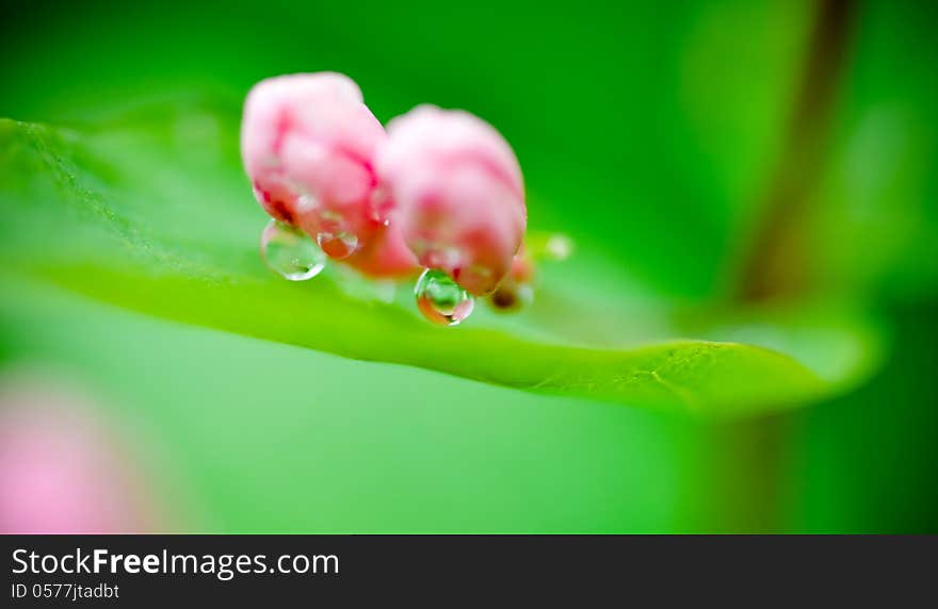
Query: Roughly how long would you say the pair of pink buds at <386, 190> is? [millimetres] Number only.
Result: 14
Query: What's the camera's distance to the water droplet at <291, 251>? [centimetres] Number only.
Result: 7.5
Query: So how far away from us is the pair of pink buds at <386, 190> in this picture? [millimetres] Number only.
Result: 72
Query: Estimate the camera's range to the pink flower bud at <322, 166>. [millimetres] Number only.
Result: 71
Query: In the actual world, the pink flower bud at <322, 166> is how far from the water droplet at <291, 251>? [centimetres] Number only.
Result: 0.6
